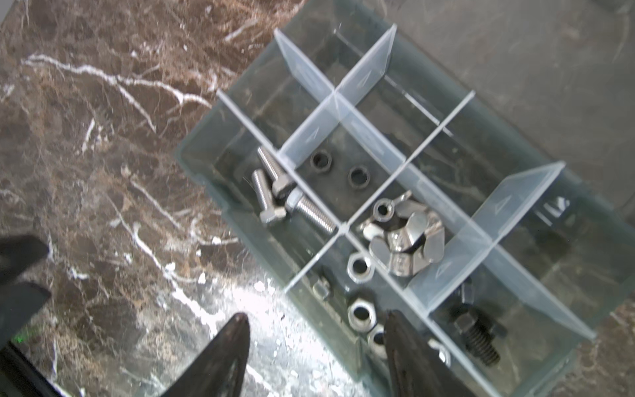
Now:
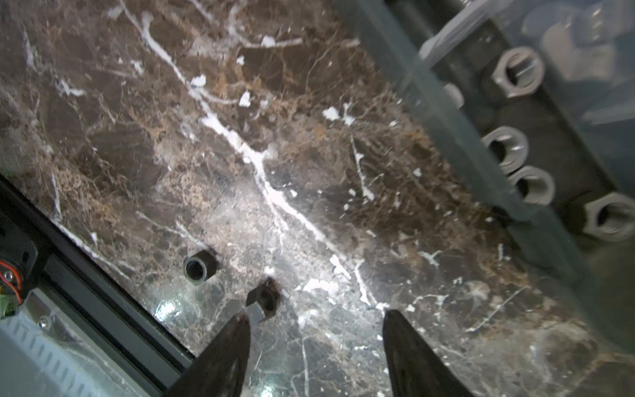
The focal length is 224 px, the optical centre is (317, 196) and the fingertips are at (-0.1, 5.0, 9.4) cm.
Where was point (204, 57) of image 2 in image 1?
[174, 250]
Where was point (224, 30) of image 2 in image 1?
[188, 234]
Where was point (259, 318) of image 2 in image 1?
out of view
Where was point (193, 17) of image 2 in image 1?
[167, 225]
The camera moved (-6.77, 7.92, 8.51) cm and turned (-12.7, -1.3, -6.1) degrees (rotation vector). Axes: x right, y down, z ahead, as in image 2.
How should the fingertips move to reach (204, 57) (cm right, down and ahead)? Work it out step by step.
Same point in image 1: (174, 250)
Lens distortion: small, but non-square pixels can throw off triangulation
Estimated depth ≈ 16.3 cm
Right of the camera ≈ -8.3 cm
Down from the camera ≈ -9.6 cm
Offset = (right, down, depth) − fingertips = (-8.3, -9.6, 16.3) − (-0.1, 5.0, 9.4) = (-8.2, -14.6, 6.9) cm
Between the fingers? no
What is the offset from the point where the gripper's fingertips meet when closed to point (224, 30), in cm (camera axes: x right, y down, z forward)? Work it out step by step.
Same point in image 1: (188, 234)
Lens distortion: small, but non-square pixels can throw off triangulation
Estimated depth ≈ 15.8 cm
Right of the camera ≈ -6.6 cm
Down from the camera ≈ -11.0 cm
Offset = (right, down, depth) − fingertips = (-6.6, -11.0, 15.8) − (-0.1, 5.0, 9.4) = (-6.5, -16.0, 6.4) cm
Between the fingers? no
